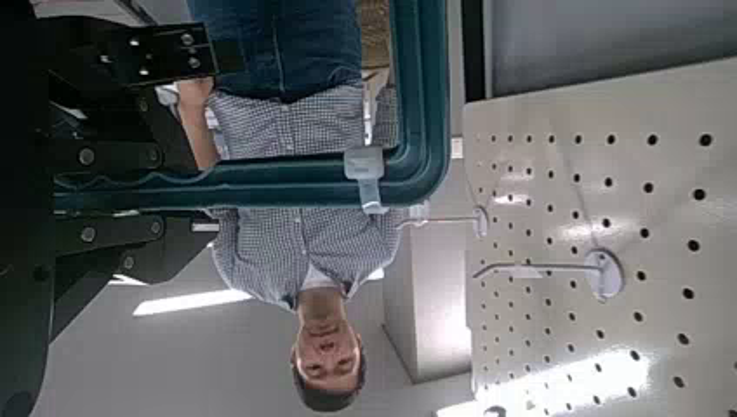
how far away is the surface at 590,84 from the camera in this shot around 10.3 inches
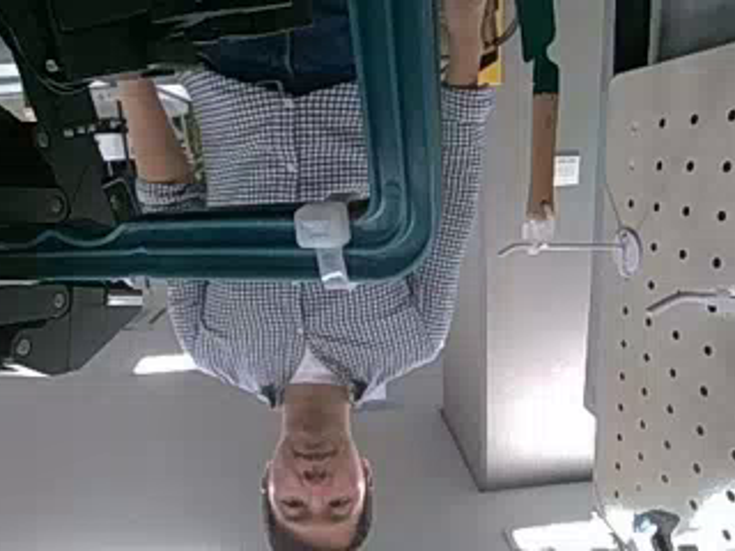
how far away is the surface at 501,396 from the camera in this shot around 92.0 inches
